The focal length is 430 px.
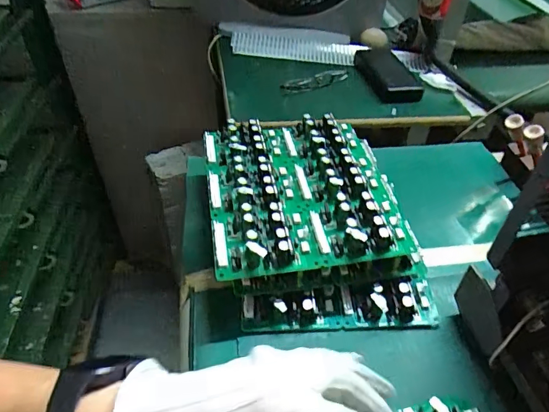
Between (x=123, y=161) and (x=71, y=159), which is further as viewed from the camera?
(x=123, y=161)

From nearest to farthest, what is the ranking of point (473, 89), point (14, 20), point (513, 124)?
point (513, 124)
point (14, 20)
point (473, 89)

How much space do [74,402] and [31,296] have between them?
0.768m

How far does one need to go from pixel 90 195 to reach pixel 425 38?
2.715ft

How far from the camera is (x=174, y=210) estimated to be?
1113mm

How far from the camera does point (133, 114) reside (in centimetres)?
98.3

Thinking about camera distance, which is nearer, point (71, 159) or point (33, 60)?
point (33, 60)

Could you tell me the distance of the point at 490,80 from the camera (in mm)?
873

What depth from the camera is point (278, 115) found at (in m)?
0.689

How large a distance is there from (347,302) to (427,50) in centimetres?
62.3

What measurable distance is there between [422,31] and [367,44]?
109 millimetres

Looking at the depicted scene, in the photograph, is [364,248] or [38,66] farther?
[38,66]

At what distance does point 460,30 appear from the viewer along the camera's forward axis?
838mm

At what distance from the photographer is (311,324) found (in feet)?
1.219

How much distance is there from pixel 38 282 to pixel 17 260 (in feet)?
0.277

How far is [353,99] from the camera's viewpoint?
0.713 metres

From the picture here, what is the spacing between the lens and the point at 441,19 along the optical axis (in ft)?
2.502

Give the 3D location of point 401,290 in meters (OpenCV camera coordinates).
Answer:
(0.114, 0.076, 0.378)

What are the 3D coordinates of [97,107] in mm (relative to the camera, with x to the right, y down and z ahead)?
(-419, -234, 1035)

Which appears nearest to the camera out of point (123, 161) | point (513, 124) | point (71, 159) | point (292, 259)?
point (292, 259)

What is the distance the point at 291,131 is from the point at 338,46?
1.370 feet

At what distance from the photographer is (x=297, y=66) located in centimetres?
79.0

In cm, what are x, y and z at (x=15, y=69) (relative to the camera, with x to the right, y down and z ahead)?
(-51.6, -27.3, 87.8)
